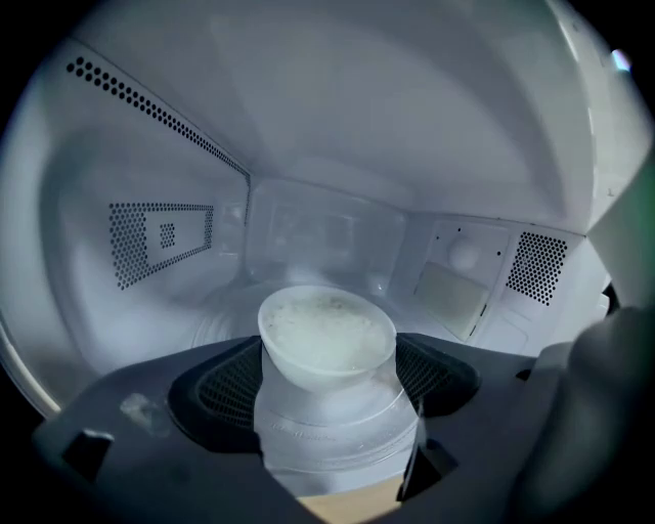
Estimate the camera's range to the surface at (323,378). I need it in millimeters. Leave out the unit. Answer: 60
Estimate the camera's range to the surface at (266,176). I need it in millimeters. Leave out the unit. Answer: 214
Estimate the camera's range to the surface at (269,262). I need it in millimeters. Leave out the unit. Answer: 263
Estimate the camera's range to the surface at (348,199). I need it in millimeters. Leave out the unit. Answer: 259
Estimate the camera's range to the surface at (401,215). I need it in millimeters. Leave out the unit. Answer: 283
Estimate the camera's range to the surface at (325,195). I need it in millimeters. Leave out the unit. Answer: 252
